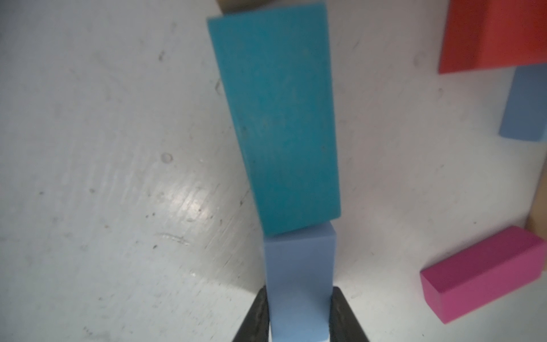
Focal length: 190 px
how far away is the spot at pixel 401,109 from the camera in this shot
3 in.
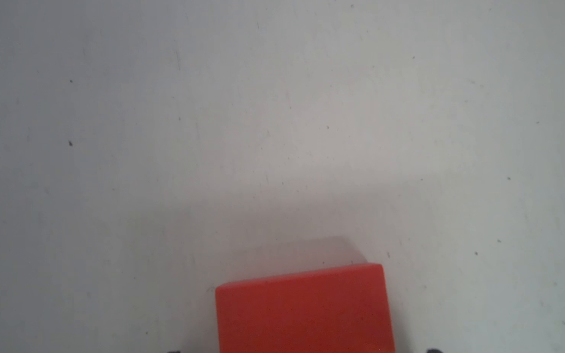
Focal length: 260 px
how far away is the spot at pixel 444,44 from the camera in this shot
5 in.
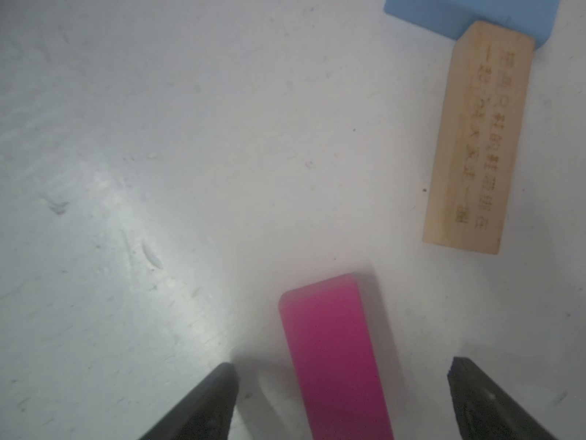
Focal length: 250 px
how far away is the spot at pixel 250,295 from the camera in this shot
4 in.
